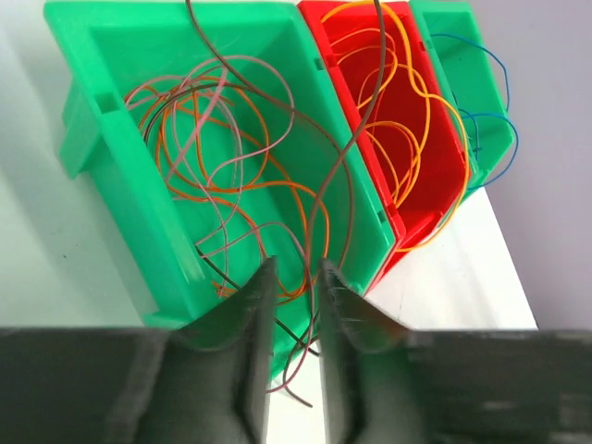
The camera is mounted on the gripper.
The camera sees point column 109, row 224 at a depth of 7 inches.
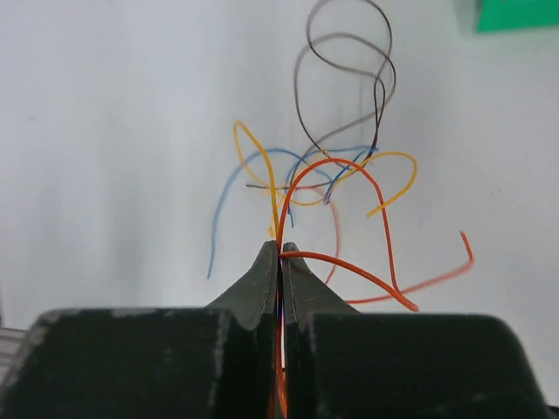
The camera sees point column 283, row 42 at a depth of 15 inches.
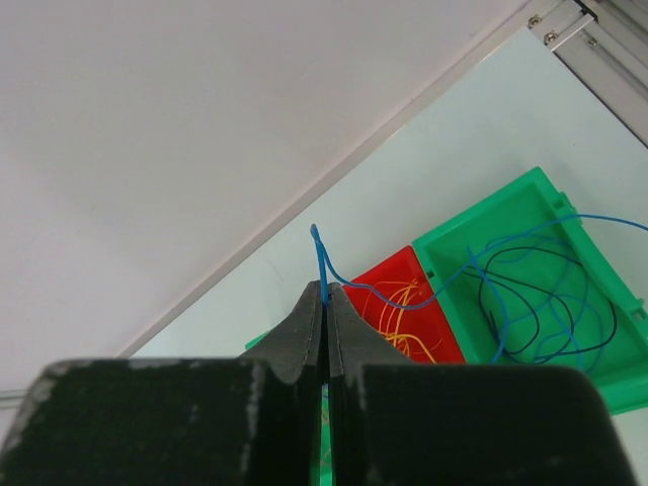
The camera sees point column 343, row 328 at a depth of 4 inches.
